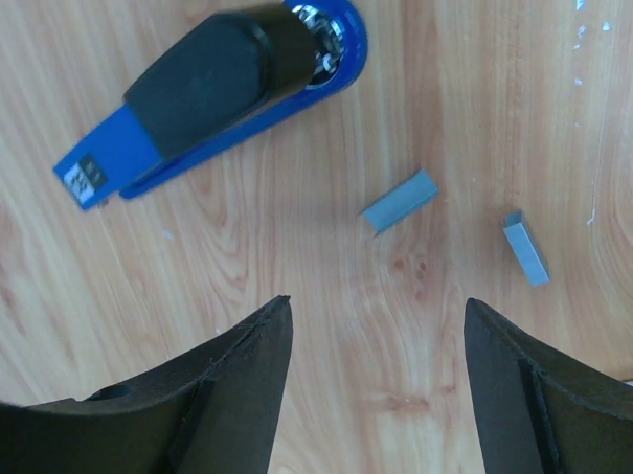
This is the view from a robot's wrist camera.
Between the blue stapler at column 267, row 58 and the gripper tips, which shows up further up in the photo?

The blue stapler at column 267, row 58.

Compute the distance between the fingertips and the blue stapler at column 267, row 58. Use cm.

Approx. 8 cm.

